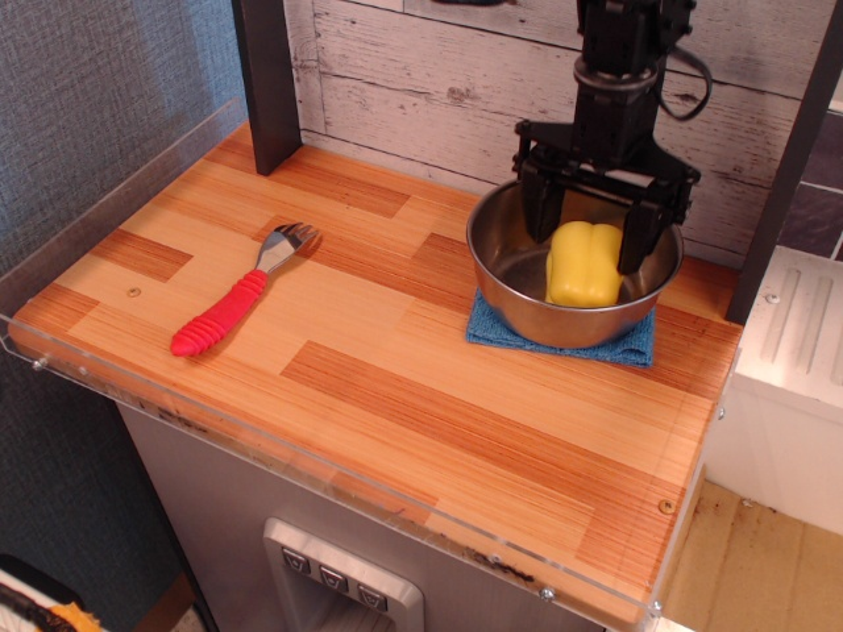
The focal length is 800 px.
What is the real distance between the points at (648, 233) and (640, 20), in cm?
11.0
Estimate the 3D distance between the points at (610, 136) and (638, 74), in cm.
3.4
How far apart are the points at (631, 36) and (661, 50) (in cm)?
1.7
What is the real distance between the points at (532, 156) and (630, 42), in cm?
9.1
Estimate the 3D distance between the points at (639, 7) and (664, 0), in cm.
1.4
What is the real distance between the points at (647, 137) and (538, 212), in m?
0.071
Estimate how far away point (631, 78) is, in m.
0.377
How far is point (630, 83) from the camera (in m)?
0.378
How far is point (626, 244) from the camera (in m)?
0.431
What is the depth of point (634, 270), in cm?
44.1
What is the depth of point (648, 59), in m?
0.383
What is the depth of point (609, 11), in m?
0.364
